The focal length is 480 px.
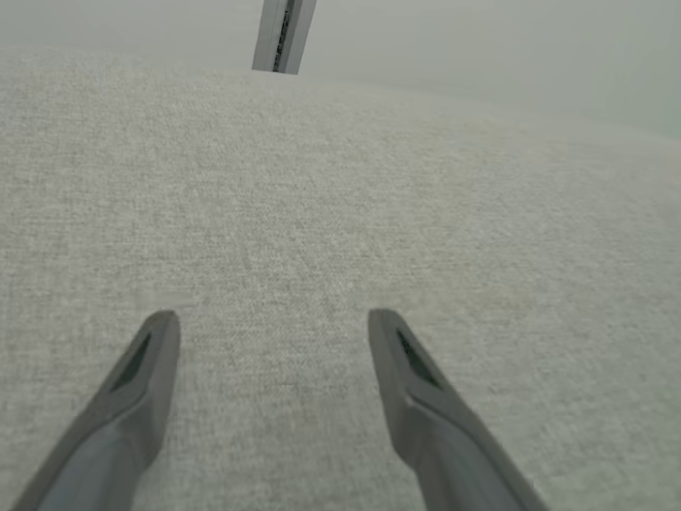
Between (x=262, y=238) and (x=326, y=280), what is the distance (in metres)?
0.026

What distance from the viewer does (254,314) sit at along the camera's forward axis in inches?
4.89

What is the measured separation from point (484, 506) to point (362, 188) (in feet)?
0.477

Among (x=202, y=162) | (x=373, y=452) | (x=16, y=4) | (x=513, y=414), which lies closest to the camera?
(x=373, y=452)

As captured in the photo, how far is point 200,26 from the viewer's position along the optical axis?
0.592m

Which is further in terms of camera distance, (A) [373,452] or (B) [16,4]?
(B) [16,4]

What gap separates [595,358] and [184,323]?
0.125 m

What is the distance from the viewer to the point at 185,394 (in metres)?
0.101

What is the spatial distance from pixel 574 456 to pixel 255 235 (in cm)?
10.8

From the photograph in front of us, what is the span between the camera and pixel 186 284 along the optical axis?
0.412ft

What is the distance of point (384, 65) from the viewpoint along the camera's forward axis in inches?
28.25

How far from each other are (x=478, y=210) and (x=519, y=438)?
0.354 ft

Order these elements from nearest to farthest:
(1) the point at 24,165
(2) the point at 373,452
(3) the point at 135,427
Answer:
(3) the point at 135,427
(2) the point at 373,452
(1) the point at 24,165

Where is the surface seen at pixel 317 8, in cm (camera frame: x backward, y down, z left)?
(-63.0, -31.8, 3.1)

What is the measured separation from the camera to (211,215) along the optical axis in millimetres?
152

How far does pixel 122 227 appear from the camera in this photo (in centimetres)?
13.6

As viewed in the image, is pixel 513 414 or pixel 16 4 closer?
pixel 513 414

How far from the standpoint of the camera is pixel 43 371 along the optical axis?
0.094 meters

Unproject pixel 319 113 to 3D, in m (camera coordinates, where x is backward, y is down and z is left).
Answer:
(-0.249, -0.072, 0.012)

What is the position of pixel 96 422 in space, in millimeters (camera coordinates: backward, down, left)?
(-68, 26, 38)

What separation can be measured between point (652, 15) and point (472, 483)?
97.8 centimetres

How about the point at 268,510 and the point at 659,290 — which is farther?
the point at 659,290

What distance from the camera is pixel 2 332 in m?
0.098
